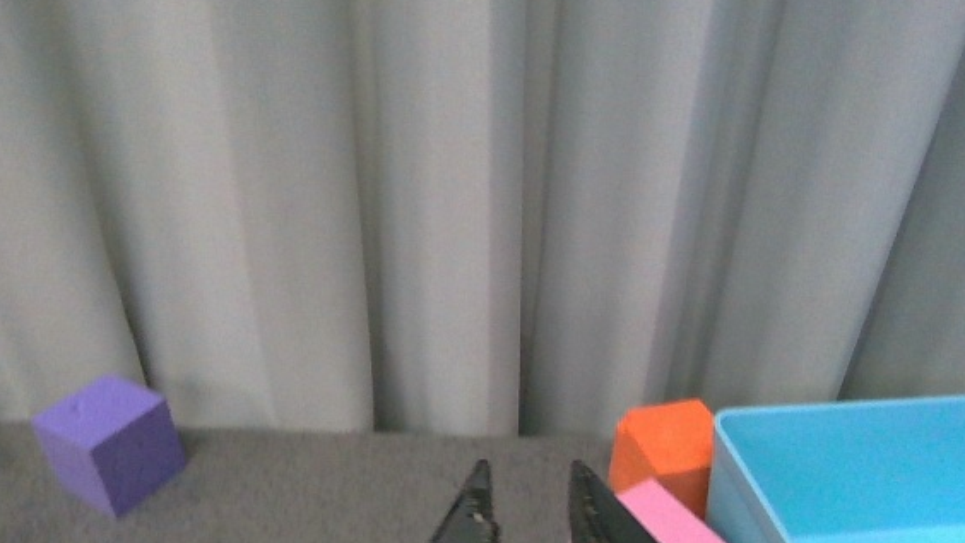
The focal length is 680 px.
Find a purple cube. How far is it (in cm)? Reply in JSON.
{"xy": [110, 444], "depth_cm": 43.9}
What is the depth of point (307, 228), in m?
0.442
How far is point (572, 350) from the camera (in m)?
0.535
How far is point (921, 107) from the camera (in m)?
0.412
